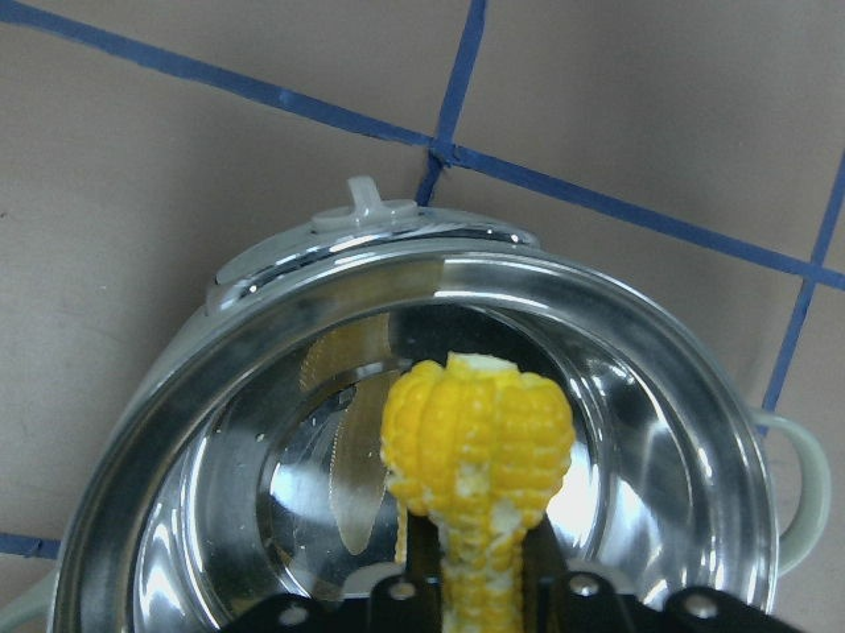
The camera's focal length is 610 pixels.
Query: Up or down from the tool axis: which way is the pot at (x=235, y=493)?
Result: Down
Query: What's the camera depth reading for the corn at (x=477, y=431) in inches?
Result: 5.5 inches
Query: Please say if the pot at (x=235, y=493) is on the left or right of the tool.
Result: Left
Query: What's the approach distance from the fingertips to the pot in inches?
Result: 4.1 inches
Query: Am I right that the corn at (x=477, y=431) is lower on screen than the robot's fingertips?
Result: No
